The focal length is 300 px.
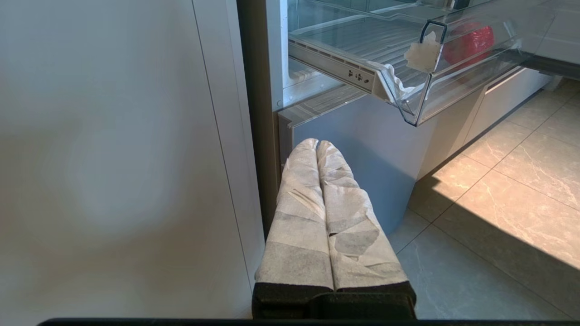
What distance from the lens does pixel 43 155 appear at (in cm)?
37.8

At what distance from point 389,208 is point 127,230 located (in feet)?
2.83

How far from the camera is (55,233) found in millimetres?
441

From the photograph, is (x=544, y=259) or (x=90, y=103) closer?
(x=90, y=103)

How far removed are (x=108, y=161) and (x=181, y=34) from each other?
0.690 ft

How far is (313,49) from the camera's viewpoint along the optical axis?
1.697 feet

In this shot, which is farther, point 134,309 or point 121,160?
point 134,309

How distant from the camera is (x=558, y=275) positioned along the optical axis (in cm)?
113.2

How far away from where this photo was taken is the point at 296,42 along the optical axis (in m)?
0.54

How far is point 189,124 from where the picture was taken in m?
0.48

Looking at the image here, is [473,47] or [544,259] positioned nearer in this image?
[473,47]

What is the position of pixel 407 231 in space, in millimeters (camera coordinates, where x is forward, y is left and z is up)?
(1287, -520, -294)

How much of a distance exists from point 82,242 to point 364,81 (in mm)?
513

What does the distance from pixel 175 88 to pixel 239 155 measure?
0.19m

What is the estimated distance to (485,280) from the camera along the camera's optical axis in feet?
3.67

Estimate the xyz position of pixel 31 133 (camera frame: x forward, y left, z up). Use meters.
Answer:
(0.359, 0.309, 0.036)

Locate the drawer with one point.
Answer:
(408, 68)

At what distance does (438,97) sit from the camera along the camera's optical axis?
42.2 cm
